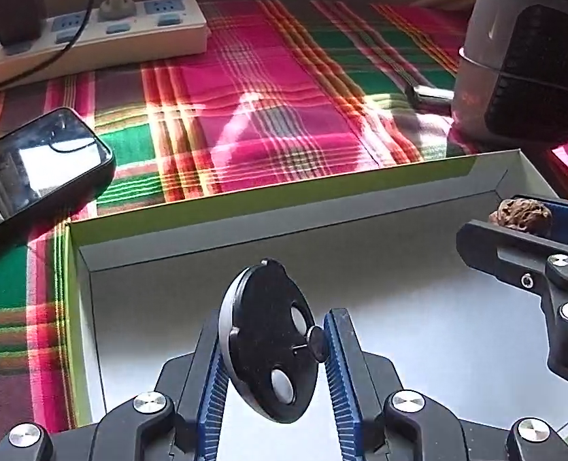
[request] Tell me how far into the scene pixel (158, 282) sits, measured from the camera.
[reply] Roughly 17.7 centimeters from the viewpoint.
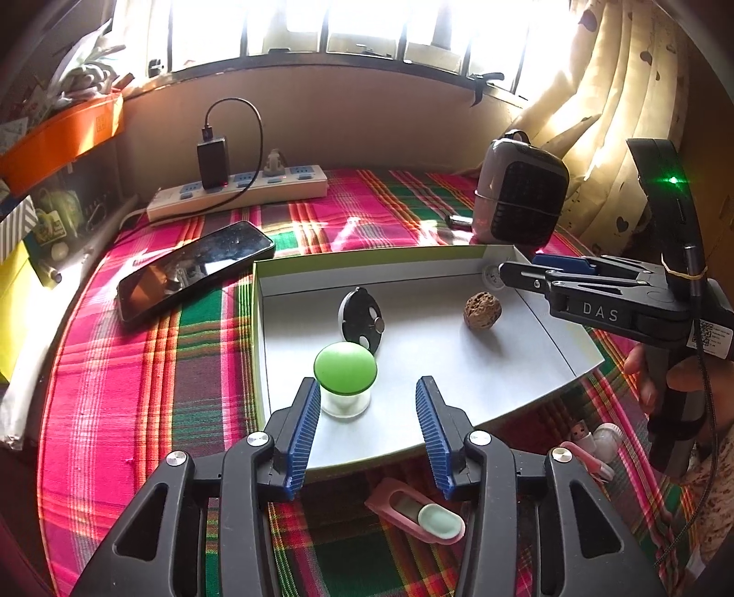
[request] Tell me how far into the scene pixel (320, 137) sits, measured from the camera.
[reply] Roughly 43.1 centimeters from the viewpoint.
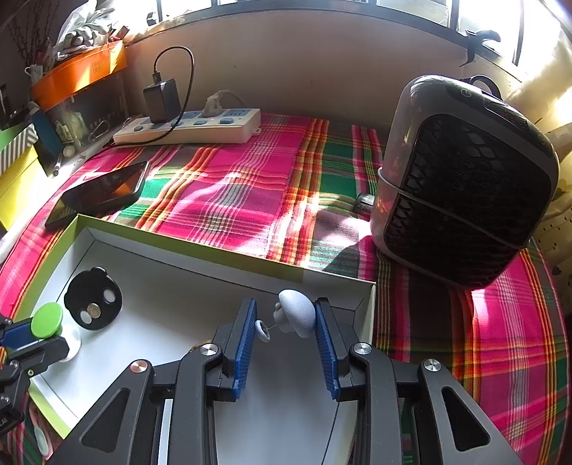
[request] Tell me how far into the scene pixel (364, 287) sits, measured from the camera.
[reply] Roughly 11.3 centimeters from the viewpoint.
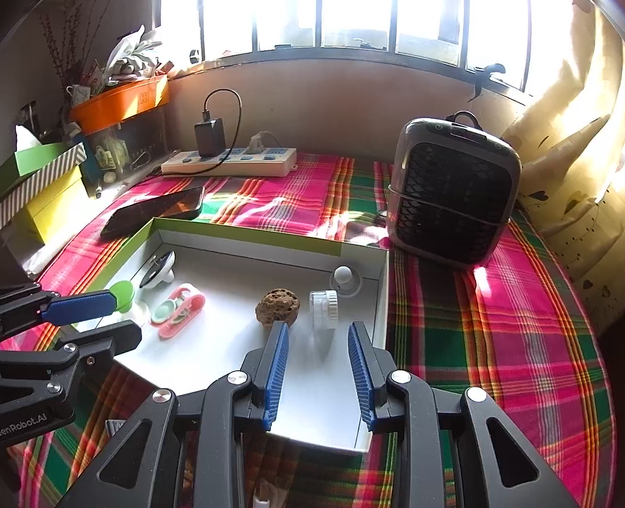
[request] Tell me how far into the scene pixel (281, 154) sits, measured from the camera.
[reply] Roughly 39.4 centimeters from the viewpoint.
